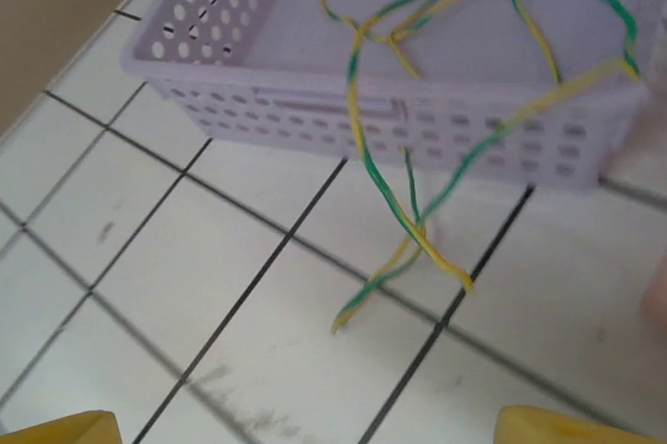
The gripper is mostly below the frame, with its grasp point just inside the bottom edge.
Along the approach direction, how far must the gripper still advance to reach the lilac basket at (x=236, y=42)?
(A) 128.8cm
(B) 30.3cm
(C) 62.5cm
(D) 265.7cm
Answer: B
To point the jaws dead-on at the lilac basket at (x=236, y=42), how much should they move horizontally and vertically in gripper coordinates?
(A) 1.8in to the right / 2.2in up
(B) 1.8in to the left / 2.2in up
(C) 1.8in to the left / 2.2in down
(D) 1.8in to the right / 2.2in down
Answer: B
